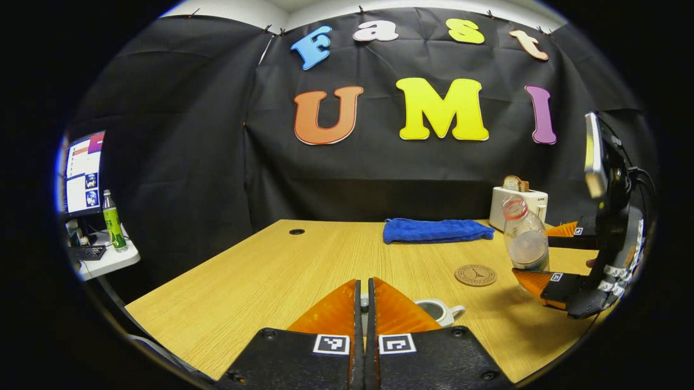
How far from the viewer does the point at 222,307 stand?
0.23m

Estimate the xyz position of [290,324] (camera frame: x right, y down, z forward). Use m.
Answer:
(-0.085, 0.204, 0.220)

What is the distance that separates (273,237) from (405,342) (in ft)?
1.94

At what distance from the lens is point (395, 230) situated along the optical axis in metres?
0.58

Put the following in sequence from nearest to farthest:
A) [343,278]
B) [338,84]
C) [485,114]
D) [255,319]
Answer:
[255,319] → [343,278] → [485,114] → [338,84]

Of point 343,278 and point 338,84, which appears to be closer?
point 343,278

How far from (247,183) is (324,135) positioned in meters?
0.42

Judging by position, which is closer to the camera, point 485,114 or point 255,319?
point 255,319

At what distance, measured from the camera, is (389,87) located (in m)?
0.67

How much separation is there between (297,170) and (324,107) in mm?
315

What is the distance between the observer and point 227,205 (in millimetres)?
743

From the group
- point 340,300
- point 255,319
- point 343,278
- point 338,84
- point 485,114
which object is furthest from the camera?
point 338,84

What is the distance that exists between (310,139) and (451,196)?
590mm

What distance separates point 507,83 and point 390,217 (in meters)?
0.83

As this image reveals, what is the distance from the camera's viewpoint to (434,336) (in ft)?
0.20

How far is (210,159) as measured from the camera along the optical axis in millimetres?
667

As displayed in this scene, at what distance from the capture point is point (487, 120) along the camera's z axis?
566mm

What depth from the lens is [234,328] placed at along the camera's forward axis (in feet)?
0.62

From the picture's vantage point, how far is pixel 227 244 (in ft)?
2.39

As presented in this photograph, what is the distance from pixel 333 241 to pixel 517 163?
737 mm

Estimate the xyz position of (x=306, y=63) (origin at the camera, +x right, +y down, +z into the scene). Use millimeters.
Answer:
(-219, -732, 776)

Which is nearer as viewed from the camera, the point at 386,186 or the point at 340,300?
the point at 340,300

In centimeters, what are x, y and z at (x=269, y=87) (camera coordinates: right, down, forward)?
(-38.5, -58.6, 79.1)
